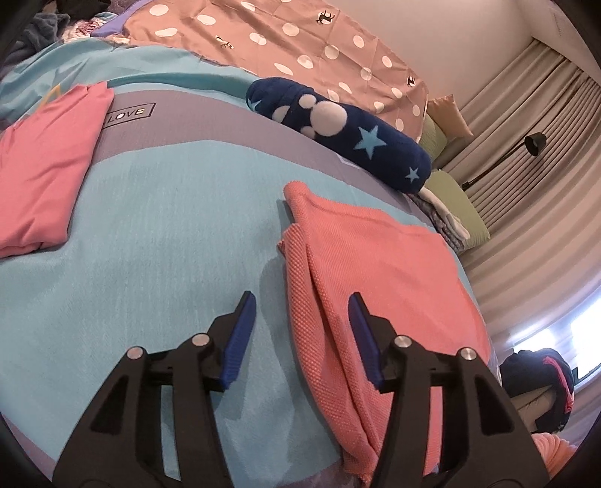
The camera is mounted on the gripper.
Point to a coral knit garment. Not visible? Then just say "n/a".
[376, 270]

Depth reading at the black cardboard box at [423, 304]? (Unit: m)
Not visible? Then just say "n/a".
n/a

